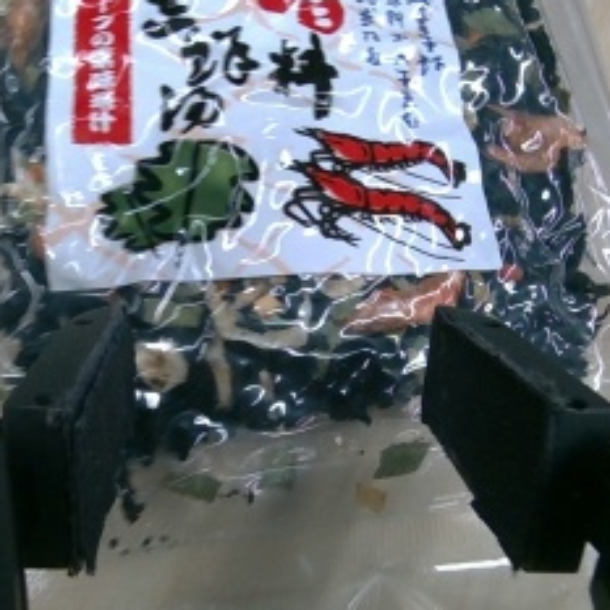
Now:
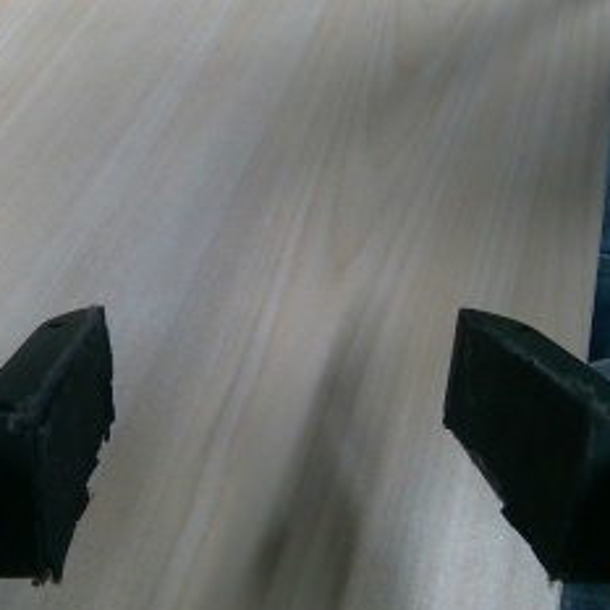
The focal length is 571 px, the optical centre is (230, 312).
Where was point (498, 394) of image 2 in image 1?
on the gripper
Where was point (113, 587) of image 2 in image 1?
out of view
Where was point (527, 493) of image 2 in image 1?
on the gripper
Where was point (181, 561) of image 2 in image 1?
out of view
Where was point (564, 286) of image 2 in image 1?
out of view
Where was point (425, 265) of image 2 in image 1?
out of view
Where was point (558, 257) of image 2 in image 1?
out of view
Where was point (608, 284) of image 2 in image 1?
out of view
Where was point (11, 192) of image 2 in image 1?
hidden
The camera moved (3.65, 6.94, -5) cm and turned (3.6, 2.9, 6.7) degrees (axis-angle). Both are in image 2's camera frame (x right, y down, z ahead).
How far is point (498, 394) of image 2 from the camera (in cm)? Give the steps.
Same point in image 1: it moves with the camera, so can't triangulate
Depth ≈ 8.7 cm
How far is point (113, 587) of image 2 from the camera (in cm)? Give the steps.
Same point in image 1: out of view, so can't triangulate
Depth ≈ 12.8 cm
